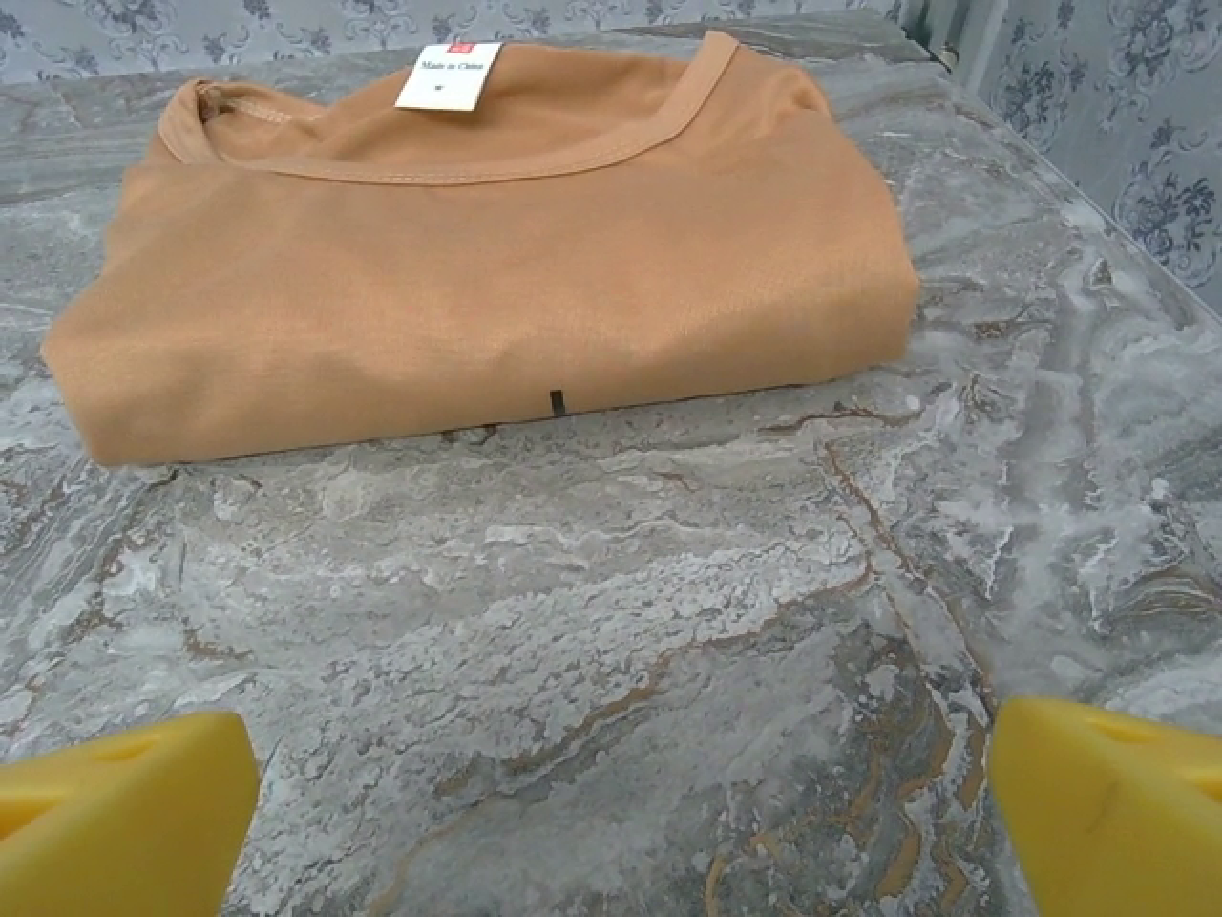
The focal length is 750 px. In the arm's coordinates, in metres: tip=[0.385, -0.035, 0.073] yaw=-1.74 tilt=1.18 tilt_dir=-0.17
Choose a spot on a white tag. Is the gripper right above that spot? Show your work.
White tag: at (447, 77)
Where the gripper would land: (626, 862)
Offset right in the picture ≈ -0.048 m
Offset up in the picture ≈ 0.200 m
Picture right, in the arm's axes = (cos(yaw), sin(yaw)) = (cos(-1.74), sin(-1.74)) = (-0.168, -0.986)
Picture up, in the arm's axes = (-sin(yaw), cos(yaw)) = (0.986, -0.168)
Move = offset right * picture right + offset up * picture up = -0.048 * (-0.168, -0.986) + 0.200 * (0.986, -0.168) = (0.205, 0.014) m
New position = tip + move = (0.385, -0.035) + (0.205, 0.014) = (0.590, -0.021) m
Length of the move = sqrt(0.205^2 + 0.014^2) = 0.205 m
Lined up (within 0.02 m)? 0.205 >= 0.02, so no
